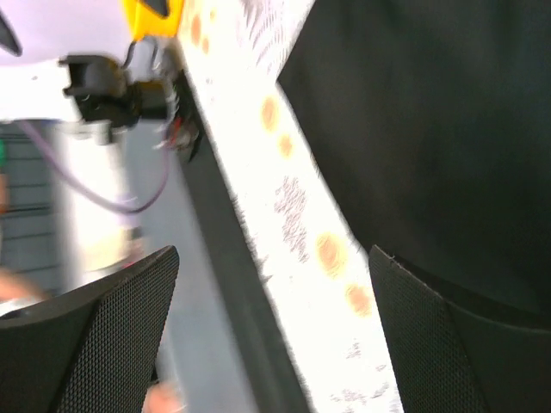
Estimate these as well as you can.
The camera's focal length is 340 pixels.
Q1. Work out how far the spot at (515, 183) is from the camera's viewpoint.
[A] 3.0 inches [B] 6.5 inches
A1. B

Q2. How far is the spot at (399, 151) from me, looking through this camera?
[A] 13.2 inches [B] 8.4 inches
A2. B

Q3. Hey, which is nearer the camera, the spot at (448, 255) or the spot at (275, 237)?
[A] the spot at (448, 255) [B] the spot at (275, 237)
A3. A

